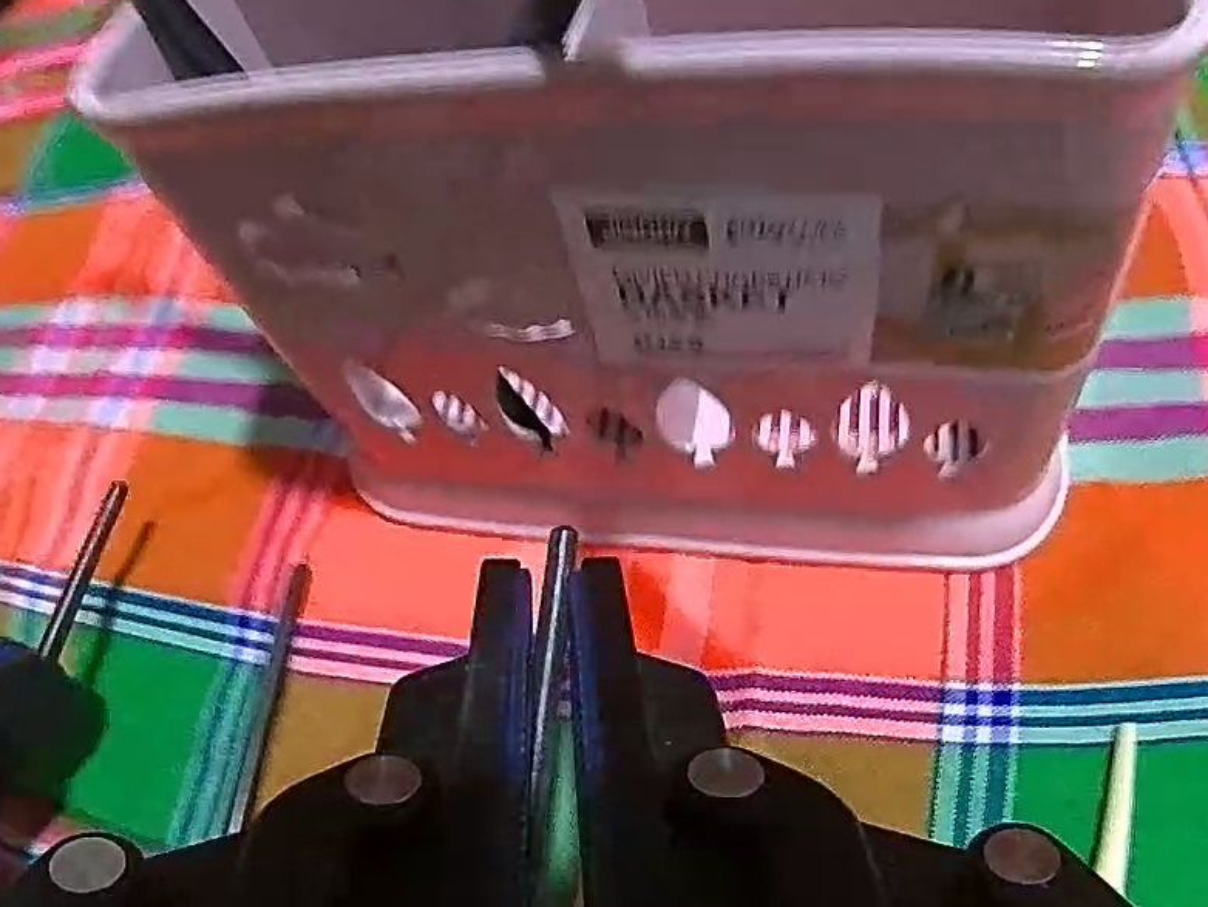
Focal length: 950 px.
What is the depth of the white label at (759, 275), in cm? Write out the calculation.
Actual size: about 3.8 cm
Edge pixels: (576, 275), (878, 275)
Apparent size = 878 - 576 = 302 px
Distance = focal length * actual size / apparent size = 950 * 3.8 / 302 = 12.0 cm
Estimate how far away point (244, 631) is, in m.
0.187
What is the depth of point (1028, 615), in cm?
14.7
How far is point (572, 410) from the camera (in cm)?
15.4
